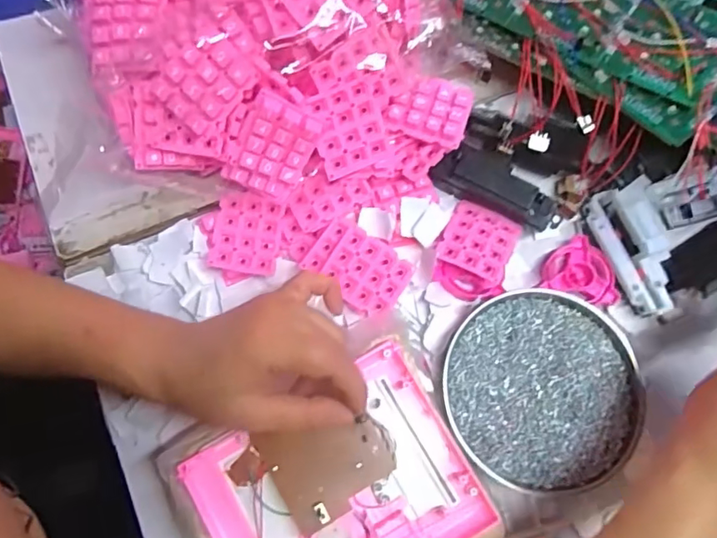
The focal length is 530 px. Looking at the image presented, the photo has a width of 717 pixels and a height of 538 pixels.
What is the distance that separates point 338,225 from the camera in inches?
15.62

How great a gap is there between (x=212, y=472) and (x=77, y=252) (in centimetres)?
19.5

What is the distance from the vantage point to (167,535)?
357mm

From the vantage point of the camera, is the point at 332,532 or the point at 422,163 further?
the point at 422,163

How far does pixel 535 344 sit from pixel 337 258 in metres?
0.15

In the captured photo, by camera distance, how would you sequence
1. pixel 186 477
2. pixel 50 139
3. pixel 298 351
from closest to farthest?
pixel 298 351, pixel 186 477, pixel 50 139

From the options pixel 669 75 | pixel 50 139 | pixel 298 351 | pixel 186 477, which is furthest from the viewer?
pixel 50 139

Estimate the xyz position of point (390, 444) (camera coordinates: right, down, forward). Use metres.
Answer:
(0.021, 0.115, 0.350)

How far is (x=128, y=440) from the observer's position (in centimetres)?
37.5

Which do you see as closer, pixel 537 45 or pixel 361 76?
pixel 361 76

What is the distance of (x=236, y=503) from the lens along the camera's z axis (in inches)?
13.37

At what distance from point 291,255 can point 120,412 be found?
0.559 ft

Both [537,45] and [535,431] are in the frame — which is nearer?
[535,431]

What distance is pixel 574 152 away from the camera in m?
0.41

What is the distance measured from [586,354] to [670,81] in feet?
0.64

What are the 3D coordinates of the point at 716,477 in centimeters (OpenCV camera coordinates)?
(17.5, 10.2, 27.1)

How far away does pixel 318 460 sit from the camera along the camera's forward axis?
0.34 m

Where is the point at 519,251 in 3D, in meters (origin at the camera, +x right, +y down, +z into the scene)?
(0.123, -0.013, 0.418)

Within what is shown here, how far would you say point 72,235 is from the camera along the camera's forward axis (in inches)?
15.51

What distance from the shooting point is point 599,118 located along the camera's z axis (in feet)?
1.28

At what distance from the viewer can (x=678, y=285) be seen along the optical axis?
0.40m

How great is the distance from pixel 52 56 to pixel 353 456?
41.0 cm

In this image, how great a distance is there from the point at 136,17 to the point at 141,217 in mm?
140
